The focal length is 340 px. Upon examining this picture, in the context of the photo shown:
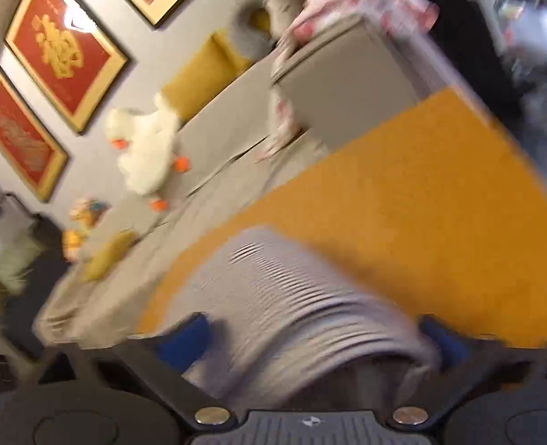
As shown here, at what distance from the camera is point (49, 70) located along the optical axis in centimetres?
190.1

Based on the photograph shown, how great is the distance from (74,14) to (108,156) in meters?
1.069

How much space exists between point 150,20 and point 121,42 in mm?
258

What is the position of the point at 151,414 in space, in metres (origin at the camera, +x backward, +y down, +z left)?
(-0.054, 0.036, 0.025)

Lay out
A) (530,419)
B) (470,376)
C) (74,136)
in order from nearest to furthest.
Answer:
1. (530,419)
2. (470,376)
3. (74,136)

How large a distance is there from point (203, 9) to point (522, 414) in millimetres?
1894

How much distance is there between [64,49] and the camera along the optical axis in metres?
1.788

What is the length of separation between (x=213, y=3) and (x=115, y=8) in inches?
27.42

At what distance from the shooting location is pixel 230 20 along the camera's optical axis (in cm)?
146.3

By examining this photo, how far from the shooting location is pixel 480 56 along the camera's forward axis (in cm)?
91.5

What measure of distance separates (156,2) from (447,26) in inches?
58.92

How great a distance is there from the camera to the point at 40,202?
2.417 m

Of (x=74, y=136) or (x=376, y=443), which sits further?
(x=74, y=136)

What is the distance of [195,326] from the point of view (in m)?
0.118

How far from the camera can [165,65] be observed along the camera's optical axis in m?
1.708

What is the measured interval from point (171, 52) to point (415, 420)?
198.7 cm

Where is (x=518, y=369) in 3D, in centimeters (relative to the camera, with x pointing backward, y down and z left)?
(-6.1, 3.6, -6.0)

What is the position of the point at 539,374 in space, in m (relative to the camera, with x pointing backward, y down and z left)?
(-0.053, 0.035, -0.060)

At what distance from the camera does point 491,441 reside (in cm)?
4.0

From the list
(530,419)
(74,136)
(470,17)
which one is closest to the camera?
(530,419)

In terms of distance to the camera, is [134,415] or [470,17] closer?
[134,415]

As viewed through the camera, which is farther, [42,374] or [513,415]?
[42,374]

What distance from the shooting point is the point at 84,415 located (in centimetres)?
5.0
